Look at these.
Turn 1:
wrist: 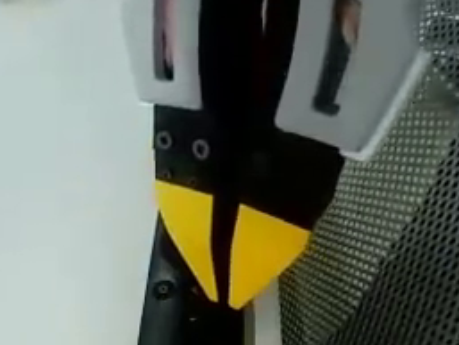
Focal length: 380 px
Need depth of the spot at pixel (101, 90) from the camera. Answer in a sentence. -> The spot at pixel (101, 90) has a depth from the camera of 0.257 m.
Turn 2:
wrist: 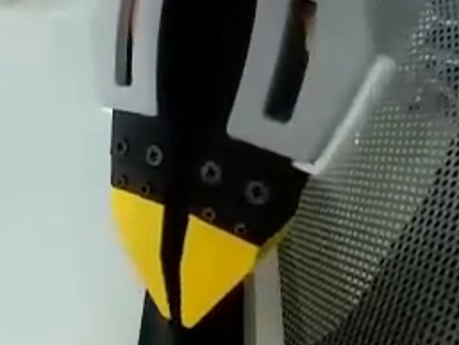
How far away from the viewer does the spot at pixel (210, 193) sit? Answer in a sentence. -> Measured from the camera, the spot at pixel (210, 193) is 0.104 m away.
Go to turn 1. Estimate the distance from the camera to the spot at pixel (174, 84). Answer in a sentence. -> The spot at pixel (174, 84) sits 0.104 m from the camera.
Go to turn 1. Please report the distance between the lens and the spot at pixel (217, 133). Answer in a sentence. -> The camera sees the spot at pixel (217, 133) at a depth of 0.107 m.
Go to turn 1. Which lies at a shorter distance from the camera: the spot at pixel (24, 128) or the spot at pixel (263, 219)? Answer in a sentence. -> For the spot at pixel (24, 128) versus the spot at pixel (263, 219), closer to the camera is the spot at pixel (263, 219).
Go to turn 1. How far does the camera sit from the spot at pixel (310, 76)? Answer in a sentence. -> By my estimate, the spot at pixel (310, 76) is 0.087 m from the camera.
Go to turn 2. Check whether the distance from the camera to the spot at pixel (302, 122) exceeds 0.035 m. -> Yes
